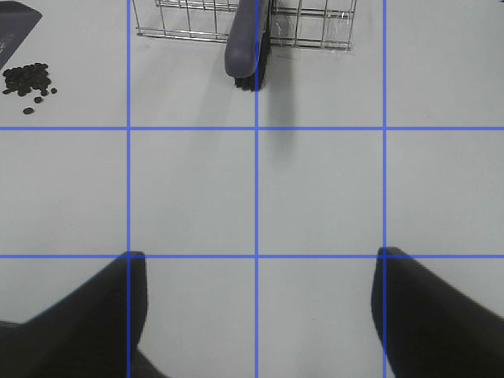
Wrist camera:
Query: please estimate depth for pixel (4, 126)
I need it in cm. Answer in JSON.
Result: {"result_cm": 45.3}
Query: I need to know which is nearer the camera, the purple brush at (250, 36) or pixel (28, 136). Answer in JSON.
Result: {"result": "purple brush at (250, 36)"}
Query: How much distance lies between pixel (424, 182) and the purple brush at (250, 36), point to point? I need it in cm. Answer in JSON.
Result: {"result_cm": 18.9}
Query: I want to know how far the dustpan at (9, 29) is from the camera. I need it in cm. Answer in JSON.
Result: {"result_cm": 53.5}
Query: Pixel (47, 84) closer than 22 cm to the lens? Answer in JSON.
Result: {"result": false}
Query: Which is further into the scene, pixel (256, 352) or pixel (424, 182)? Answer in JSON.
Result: {"result": "pixel (424, 182)"}
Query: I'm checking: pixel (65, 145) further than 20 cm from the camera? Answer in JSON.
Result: {"result": true}
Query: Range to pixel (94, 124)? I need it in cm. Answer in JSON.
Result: {"result_cm": 45.5}
